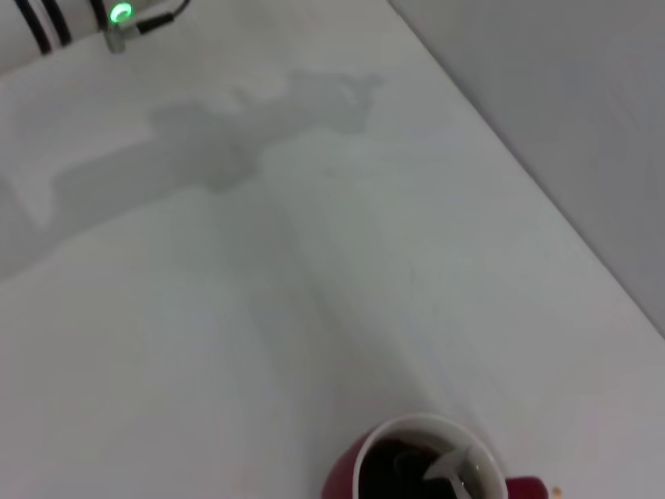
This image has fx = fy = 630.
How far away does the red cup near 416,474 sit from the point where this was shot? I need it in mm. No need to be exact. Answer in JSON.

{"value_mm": 360}

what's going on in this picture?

a mug with something dark inside sits on a pale surface, with a shadow stretching across it and part of a device with a glowing light in the corner.

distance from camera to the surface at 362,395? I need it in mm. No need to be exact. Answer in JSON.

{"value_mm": 414}

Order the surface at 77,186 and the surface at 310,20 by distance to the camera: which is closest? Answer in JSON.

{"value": "surface at 77,186"}

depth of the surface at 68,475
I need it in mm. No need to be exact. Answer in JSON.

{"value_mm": 356}

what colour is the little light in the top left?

it's green.

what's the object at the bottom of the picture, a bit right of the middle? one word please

mug

